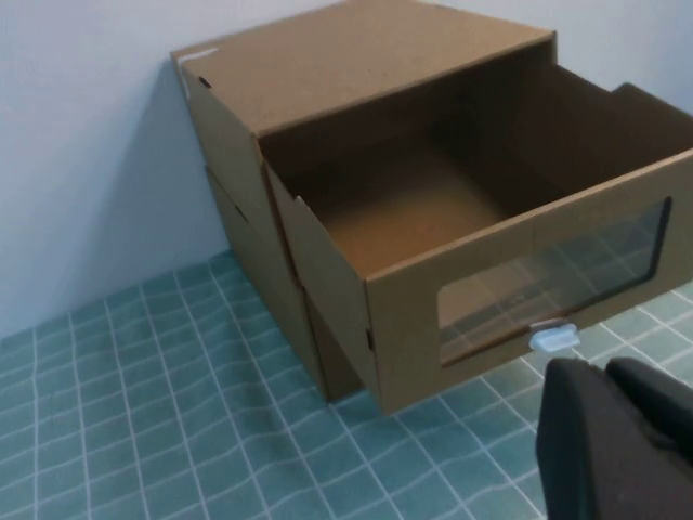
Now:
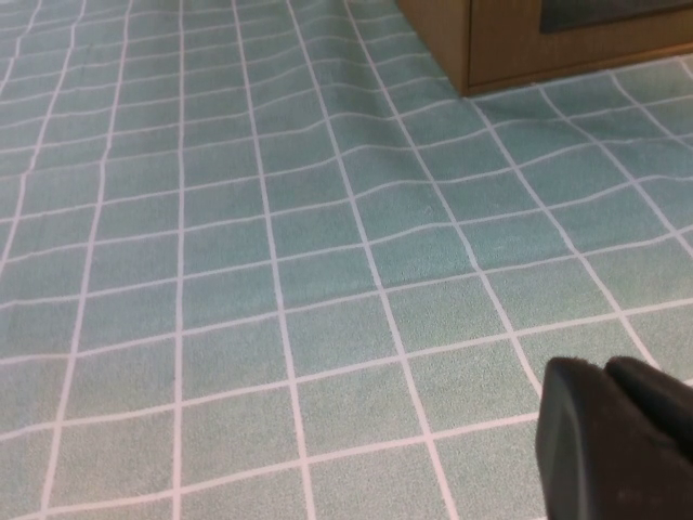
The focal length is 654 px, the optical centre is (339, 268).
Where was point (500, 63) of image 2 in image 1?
[348, 380]
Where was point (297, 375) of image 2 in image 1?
out of view
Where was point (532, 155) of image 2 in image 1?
[376, 451]
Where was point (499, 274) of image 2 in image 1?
out of view
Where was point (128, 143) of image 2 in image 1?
[102, 489]
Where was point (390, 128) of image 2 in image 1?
[284, 440]
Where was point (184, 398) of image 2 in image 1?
out of view
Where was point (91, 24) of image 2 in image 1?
[47, 370]
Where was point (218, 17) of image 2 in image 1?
[145, 350]
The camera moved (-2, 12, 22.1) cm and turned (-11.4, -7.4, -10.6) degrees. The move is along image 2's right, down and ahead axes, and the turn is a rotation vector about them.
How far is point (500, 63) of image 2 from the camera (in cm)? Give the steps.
Same point in image 1: (348, 380)
Lens distortion: small
Without the rotation = (348, 380) rotated by (11.4, 7.4, 10.6) degrees = (423, 257)
Parallax in y = 257 - 63 = 194 px
Pixels from centre = 257 - 268 = -11 px
Depth = (focal length * move down - pixels from centre * move ahead) / parallax = (654 * 12 - (-11) * 22.1) / 194 = (7848 - (-243.1)) / 194 = 8091.1 / 194 = 41.7 cm
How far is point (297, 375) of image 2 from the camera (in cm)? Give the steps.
Same point in image 1: out of view, so can't triangulate
Depth: about 27.3 cm
